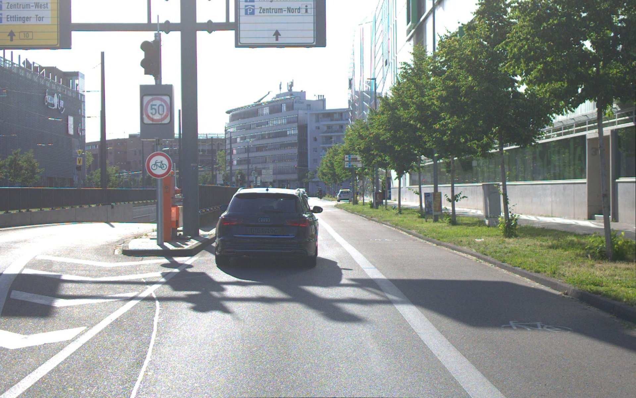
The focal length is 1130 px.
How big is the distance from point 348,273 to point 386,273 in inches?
25.7

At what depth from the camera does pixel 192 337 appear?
11289 millimetres

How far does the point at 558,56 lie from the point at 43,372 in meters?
13.0

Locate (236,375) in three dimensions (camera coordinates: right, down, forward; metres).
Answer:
(-0.63, 1.43, 9.04)

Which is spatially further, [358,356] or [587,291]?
[587,291]

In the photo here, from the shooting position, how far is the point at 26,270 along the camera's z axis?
62.2ft

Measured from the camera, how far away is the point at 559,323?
12.9 m

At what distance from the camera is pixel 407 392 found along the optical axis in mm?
8553

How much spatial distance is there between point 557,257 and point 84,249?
34.4 ft

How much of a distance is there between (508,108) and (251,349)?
1939cm

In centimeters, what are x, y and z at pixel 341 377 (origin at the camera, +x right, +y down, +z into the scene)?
(21, 145, 909)

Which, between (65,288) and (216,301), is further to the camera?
(65,288)

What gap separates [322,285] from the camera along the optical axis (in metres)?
16.9

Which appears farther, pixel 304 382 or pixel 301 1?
pixel 301 1

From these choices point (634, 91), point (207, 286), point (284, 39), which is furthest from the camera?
point (284, 39)

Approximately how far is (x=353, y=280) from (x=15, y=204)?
29.4 m

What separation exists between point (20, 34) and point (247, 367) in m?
23.9

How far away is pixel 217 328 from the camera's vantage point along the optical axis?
11811 millimetres

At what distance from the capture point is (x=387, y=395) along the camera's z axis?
330 inches

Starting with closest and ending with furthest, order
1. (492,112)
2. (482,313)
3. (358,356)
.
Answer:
(358,356) → (482,313) → (492,112)

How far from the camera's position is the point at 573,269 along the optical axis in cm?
1863

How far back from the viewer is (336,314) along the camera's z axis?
1340 cm

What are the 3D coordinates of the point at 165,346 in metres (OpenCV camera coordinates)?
(-1.42, 1.41, 10.72)
